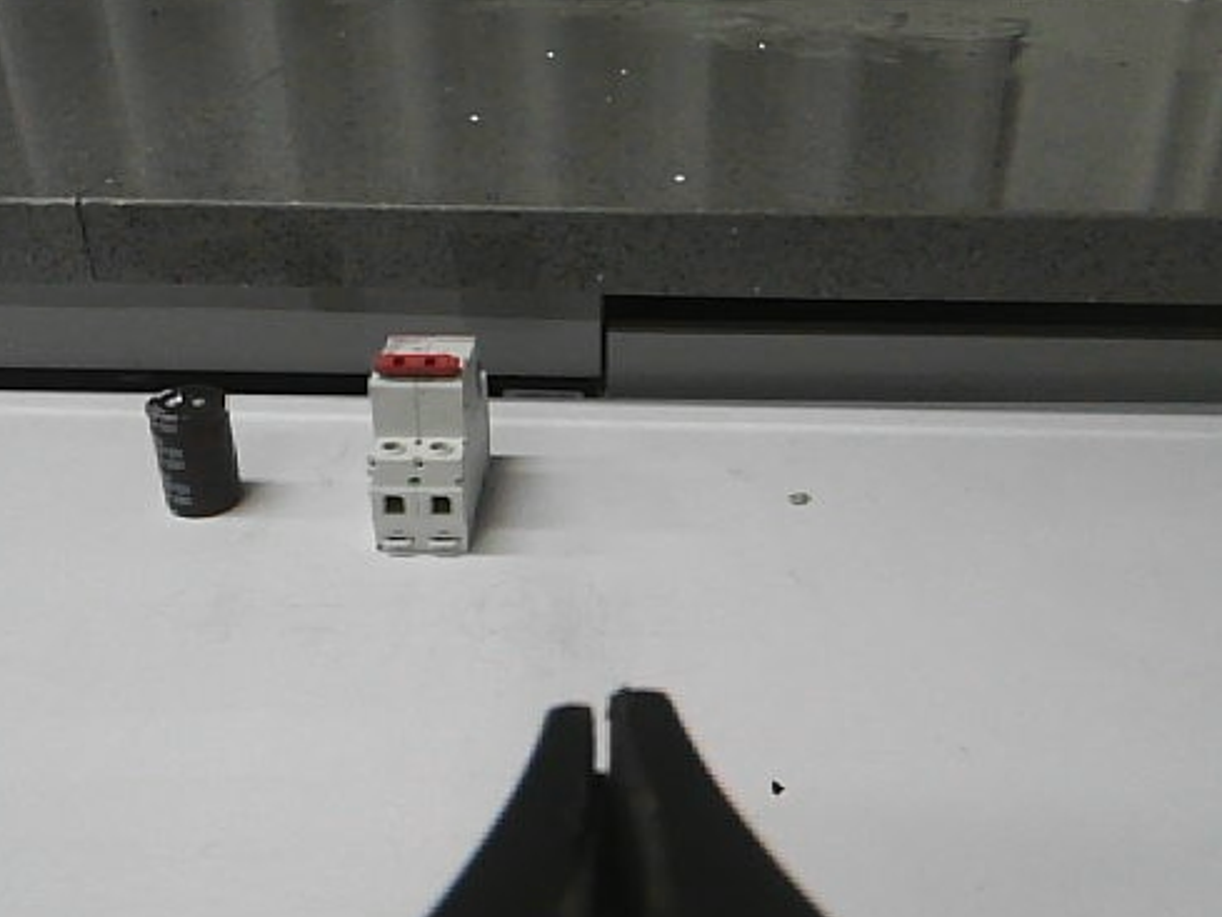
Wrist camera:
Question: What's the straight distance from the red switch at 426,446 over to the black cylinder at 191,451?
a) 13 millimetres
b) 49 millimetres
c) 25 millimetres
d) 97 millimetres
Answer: d

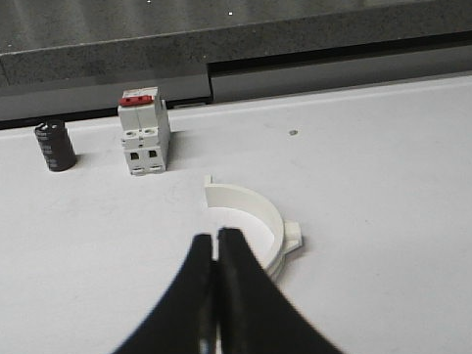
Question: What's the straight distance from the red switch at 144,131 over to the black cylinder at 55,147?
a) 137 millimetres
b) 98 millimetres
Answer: b

